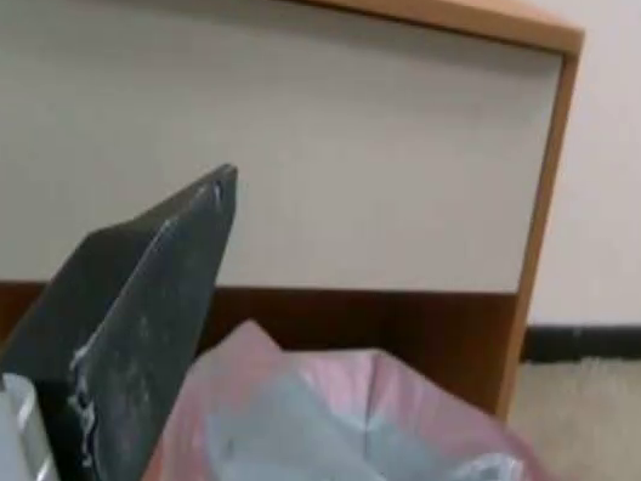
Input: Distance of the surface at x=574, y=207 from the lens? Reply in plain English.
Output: 85.6 centimetres.
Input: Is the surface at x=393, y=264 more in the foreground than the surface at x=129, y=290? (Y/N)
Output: N
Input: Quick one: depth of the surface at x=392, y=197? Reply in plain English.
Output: 40.2 centimetres, roughly.
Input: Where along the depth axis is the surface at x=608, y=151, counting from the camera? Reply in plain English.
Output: Close to 83.7 centimetres.
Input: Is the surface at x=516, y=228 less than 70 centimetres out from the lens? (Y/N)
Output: Y
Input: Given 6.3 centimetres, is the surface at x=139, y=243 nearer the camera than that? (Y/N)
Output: N
